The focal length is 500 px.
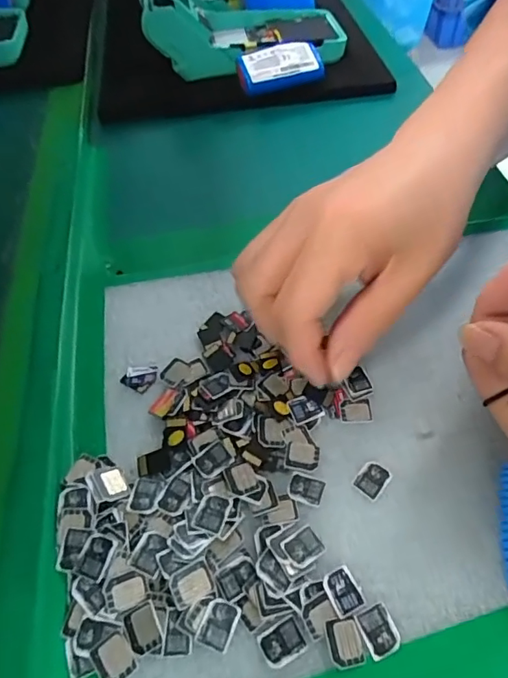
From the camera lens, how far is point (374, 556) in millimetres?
196

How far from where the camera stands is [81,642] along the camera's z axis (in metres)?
0.186

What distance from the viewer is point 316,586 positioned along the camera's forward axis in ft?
0.623

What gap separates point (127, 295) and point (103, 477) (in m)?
0.105

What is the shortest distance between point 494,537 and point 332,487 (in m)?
0.066

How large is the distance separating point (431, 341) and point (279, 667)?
158 millimetres

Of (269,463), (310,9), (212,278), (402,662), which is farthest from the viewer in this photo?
(310,9)

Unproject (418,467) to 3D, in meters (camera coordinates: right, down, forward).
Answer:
(0.071, 0.055, 0.215)

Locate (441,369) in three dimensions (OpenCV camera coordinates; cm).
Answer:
(9.4, 1.5, 24.6)

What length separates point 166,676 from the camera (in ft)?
0.592

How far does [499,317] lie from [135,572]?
0.560ft

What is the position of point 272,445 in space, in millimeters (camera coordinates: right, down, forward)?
(9, 46, 224)

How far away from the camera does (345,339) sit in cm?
22.1

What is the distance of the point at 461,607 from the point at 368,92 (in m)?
0.380

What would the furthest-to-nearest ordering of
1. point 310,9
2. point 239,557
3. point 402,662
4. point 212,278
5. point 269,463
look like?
point 310,9, point 212,278, point 269,463, point 239,557, point 402,662

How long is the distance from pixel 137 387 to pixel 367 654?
146 millimetres

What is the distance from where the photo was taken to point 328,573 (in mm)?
192

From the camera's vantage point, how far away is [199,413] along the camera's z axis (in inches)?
9.16

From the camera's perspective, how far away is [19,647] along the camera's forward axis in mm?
181

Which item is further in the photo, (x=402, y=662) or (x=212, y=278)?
(x=212, y=278)

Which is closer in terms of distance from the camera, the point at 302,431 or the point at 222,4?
the point at 302,431

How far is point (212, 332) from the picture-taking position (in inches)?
10.47

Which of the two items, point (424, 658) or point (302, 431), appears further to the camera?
point (302, 431)
